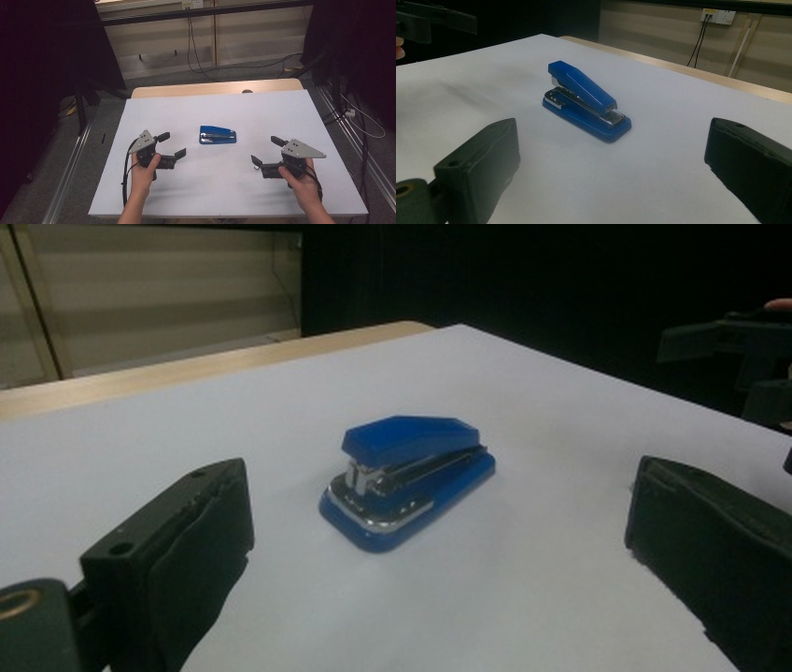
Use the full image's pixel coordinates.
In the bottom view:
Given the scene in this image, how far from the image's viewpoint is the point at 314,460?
28.8cm

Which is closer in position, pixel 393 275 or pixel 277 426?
pixel 277 426

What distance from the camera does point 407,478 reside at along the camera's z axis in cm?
24.3

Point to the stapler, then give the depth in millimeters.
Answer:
(407,478), 243 millimeters

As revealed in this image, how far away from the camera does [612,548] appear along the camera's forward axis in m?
0.257

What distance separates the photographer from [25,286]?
1060mm

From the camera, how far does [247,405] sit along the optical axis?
0.338 meters

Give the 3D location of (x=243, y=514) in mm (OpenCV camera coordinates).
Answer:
(-31, 13, 82)

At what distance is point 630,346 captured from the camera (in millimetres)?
748

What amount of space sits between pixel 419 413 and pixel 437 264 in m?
0.803

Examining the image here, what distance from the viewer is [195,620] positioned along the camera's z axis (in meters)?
0.069

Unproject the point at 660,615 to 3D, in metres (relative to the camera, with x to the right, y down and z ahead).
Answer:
(0.143, 0.090, 0.217)

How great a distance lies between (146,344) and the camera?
135.2 centimetres

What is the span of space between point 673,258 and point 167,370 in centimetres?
78.5

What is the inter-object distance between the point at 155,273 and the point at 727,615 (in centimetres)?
158.1

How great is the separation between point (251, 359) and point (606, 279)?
660mm

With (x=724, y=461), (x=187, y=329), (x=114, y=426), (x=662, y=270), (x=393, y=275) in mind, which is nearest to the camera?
(x=114, y=426)

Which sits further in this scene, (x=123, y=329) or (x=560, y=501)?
(x=123, y=329)
